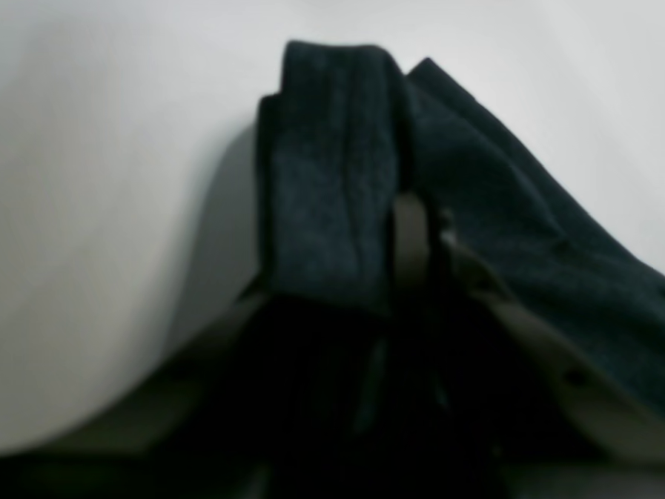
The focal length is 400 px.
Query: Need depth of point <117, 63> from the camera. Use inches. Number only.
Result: 4.8
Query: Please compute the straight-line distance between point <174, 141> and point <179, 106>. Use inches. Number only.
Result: 0.4
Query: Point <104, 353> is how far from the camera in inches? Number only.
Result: 4.1
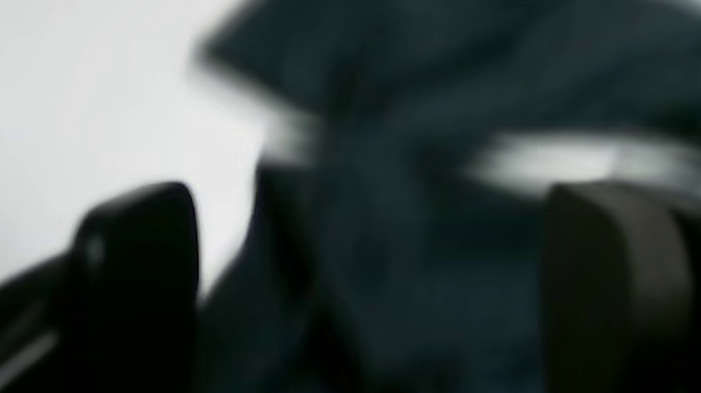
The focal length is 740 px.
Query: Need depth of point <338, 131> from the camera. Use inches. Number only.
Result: 8.9
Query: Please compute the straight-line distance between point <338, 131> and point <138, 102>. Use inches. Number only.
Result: 2.3
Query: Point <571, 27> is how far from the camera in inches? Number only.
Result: 10.5
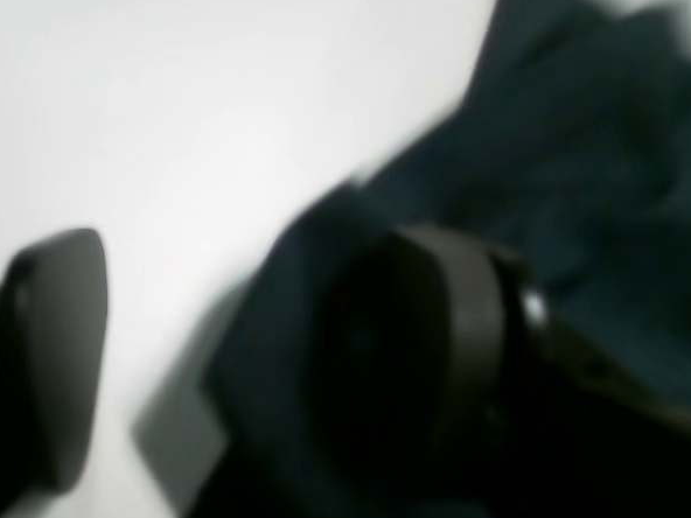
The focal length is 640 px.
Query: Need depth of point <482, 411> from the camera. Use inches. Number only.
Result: 3.5
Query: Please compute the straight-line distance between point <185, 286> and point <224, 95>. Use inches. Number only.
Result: 2.0
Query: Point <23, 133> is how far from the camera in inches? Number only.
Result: 5.1
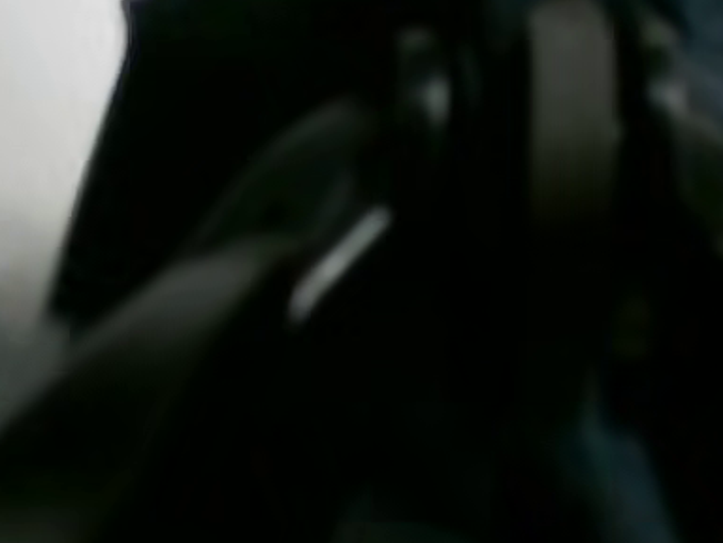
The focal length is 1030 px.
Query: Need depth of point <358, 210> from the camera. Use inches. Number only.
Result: 3.5
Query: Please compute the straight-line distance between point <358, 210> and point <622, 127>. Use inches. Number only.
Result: 1.1
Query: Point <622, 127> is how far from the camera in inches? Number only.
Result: 3.8
